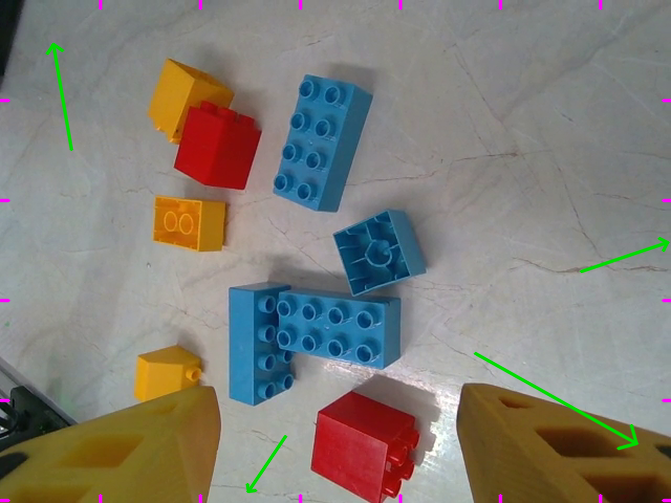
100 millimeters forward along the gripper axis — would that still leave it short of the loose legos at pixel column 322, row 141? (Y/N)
Y.
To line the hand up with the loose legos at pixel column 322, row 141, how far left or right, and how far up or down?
Left by 6 millimeters / up by 31 millimeters.
